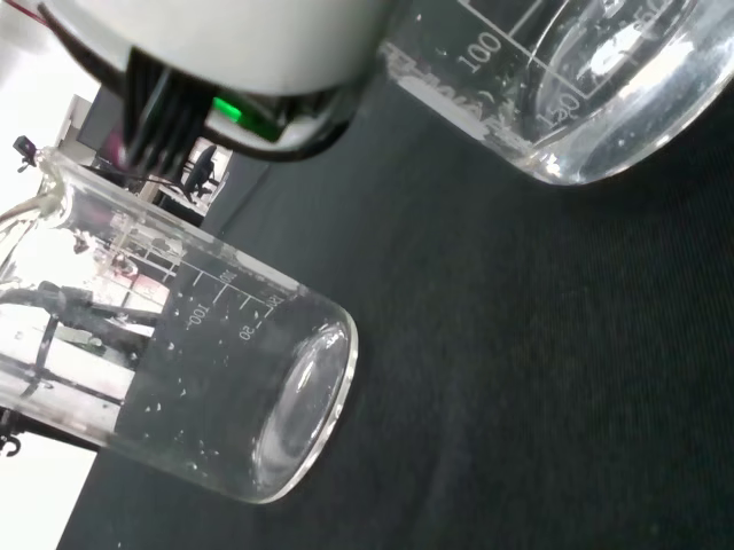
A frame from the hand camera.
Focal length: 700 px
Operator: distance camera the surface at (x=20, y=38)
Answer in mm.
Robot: 4037 mm from the camera.
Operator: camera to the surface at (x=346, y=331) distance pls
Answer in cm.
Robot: The camera is 20.2 cm from the surface at (x=346, y=331).
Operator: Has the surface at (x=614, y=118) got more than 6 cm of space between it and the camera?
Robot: yep
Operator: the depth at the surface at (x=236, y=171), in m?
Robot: Close to 0.670 m.
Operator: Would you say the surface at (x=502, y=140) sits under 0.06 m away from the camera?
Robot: nope
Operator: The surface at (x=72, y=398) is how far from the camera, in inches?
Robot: The depth is 6.6 in.
